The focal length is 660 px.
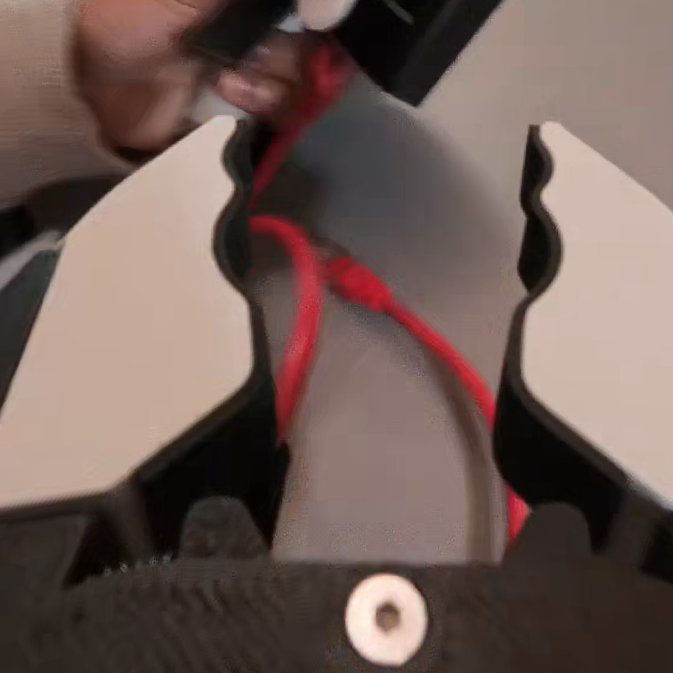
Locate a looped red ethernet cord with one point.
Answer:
(370, 299)

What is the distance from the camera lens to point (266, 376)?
8.0cm

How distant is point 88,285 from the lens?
0.090 meters

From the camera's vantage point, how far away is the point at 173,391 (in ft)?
0.256

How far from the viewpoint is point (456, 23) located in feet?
0.585

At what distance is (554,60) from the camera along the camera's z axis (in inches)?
11.35

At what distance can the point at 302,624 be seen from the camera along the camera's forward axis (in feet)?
0.189

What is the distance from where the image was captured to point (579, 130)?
273mm

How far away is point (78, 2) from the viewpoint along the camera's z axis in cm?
20.7
